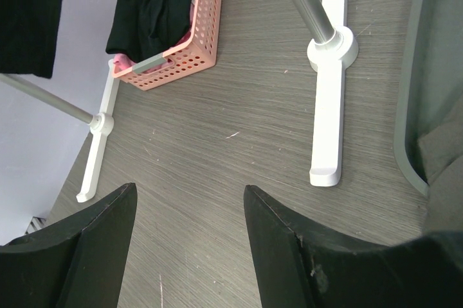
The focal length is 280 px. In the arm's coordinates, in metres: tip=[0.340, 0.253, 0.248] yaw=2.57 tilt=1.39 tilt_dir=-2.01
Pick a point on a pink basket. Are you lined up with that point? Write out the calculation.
Pink basket: at (190, 57)
Where the gripper would land if lowered straight down: (312, 248)
Error right in the picture ≈ -0.127 m
Error up in the picture ≈ 0.329 m
Picture right, in the arm's axes = (cos(yaw), sin(yaw)) = (cos(2.57), sin(2.57)) = (-0.841, 0.541)
Picture up, in the arm's axes = (-sin(yaw), cos(yaw)) = (-0.541, -0.841)
Move = error right * picture right + error up * picture up = -0.127 * (-0.841, 0.541) + 0.329 * (-0.541, -0.841) = (-0.071, -0.345) m
Target = tip + move = (0.340, 0.253) + (-0.071, -0.345) = (0.269, -0.092) m
Distance to move = sqrt((-0.071)^2 + (-0.345)^2) = 0.352 m
Lined up (within 0.02 m)? 0.352 >= 0.02, so no
